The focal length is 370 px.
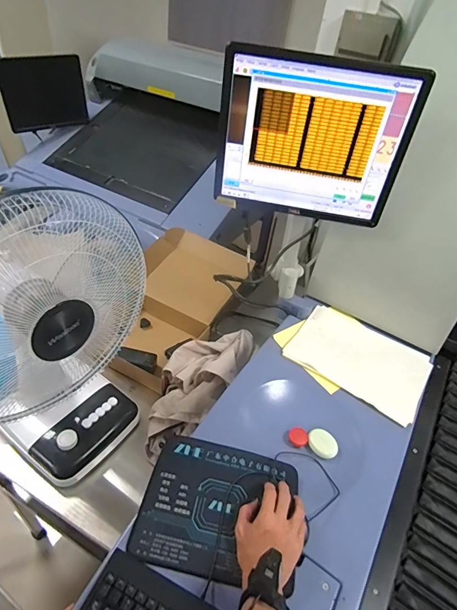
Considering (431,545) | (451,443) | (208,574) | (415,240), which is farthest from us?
(415,240)

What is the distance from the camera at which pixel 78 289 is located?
83.1 cm

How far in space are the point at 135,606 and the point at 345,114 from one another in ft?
2.813

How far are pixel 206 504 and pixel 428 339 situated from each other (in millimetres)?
660

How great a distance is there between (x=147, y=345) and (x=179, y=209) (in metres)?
0.611

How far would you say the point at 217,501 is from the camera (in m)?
0.630

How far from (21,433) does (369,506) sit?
781 mm

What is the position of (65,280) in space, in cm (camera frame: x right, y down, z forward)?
(-35.3, -5.4, 80.4)

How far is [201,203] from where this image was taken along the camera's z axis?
4.991 ft

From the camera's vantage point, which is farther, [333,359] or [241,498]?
[333,359]

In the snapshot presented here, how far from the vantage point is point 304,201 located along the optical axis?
2.666ft

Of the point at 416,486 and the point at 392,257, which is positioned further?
the point at 392,257

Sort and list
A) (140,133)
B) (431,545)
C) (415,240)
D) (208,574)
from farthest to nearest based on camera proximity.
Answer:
(140,133) > (415,240) > (431,545) > (208,574)

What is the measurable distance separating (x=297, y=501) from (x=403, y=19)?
5.262 feet

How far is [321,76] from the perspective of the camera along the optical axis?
66.7cm

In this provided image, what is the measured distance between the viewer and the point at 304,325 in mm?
961

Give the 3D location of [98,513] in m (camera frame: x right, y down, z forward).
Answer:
(-0.305, 0.487, 0.875)

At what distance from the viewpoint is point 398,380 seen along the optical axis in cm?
86.4

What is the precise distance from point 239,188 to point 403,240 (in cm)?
41.7

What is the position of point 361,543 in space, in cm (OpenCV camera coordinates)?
(21.4, 38.5, 60.6)

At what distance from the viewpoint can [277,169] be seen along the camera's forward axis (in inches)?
30.96

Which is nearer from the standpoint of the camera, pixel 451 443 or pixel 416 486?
pixel 416 486

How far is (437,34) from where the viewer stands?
807 millimetres
